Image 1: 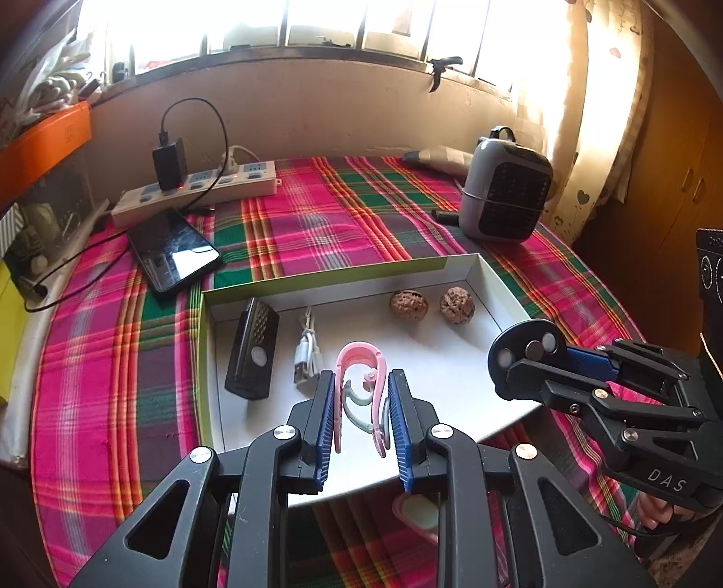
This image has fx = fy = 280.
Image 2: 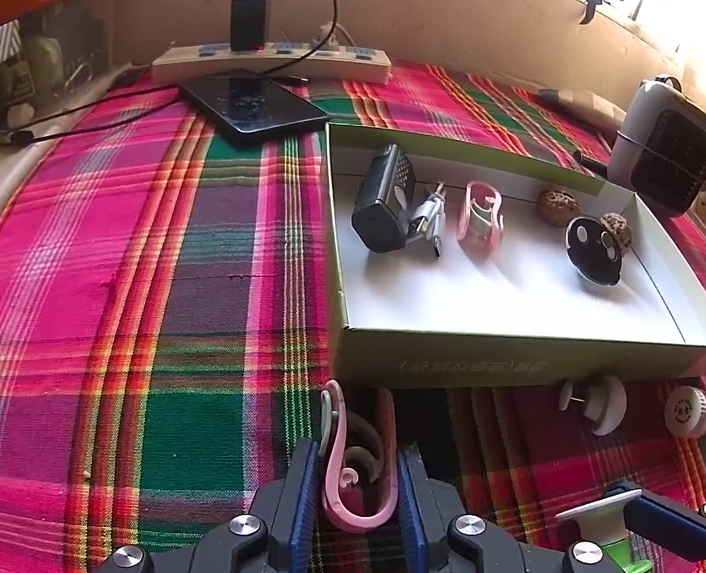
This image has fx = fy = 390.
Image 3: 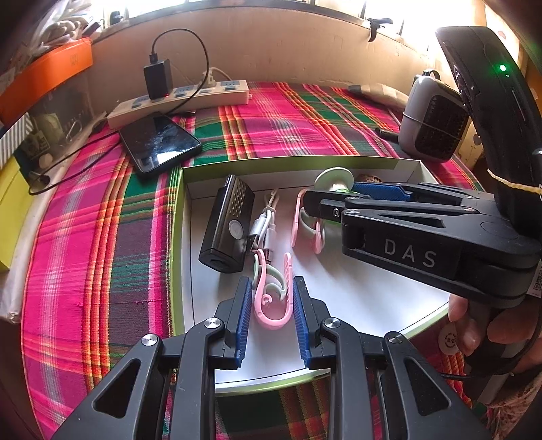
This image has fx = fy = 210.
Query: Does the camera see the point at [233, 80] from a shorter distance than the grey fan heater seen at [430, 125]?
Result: No
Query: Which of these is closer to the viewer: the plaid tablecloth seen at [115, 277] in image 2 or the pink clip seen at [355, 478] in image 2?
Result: The pink clip
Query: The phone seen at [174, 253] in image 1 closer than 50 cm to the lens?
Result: Yes
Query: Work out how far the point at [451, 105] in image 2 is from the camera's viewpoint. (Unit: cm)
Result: Approx. 37.4 cm
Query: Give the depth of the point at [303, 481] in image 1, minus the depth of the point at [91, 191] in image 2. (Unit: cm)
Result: -13.8 cm
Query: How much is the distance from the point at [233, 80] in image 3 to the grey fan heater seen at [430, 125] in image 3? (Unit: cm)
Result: Approx. 41.3 cm
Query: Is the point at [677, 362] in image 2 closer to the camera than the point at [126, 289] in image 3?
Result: No
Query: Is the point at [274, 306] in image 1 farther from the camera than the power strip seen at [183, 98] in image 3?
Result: No
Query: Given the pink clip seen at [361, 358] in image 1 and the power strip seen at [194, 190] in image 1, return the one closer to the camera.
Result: The pink clip
